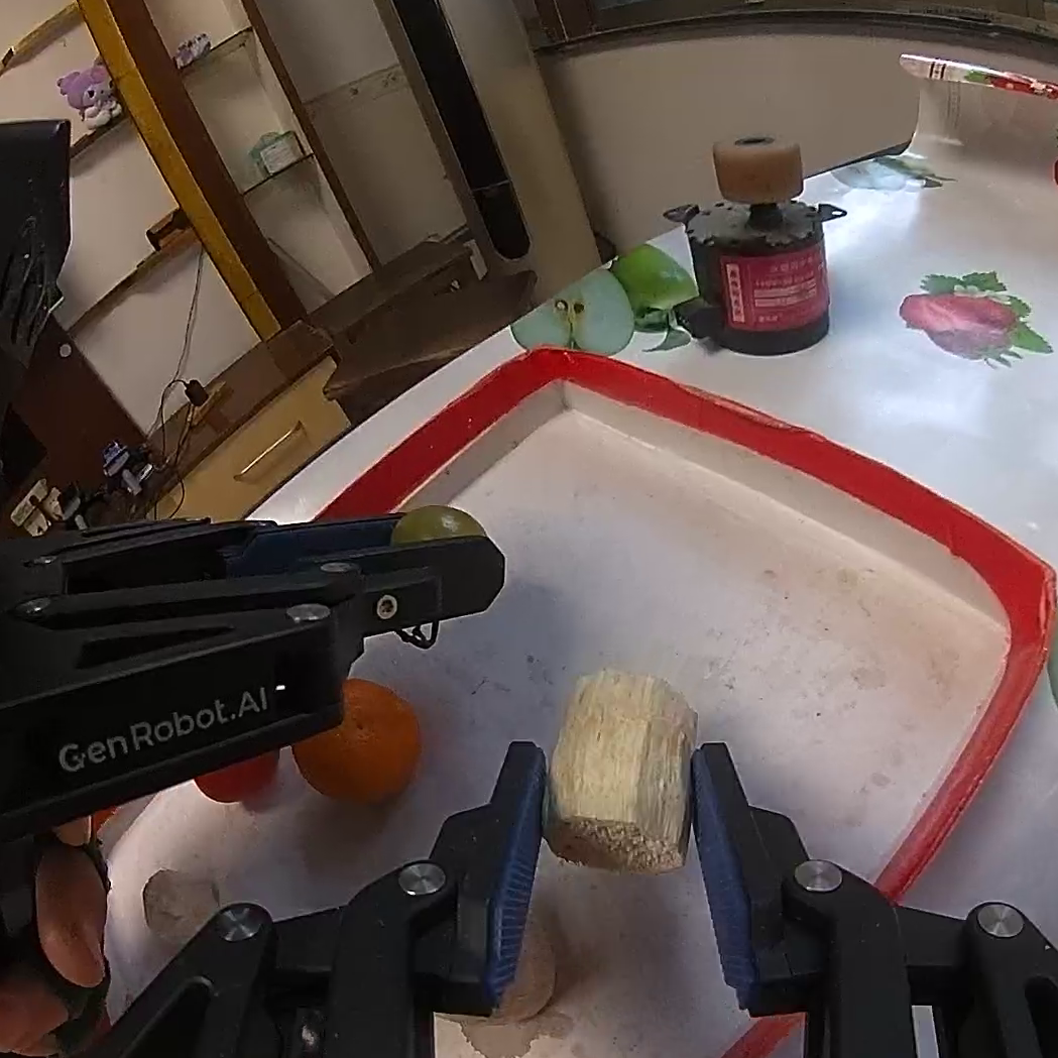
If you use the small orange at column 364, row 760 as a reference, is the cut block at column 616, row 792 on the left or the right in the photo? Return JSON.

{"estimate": "right"}

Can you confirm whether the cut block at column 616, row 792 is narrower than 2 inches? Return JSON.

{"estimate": true}

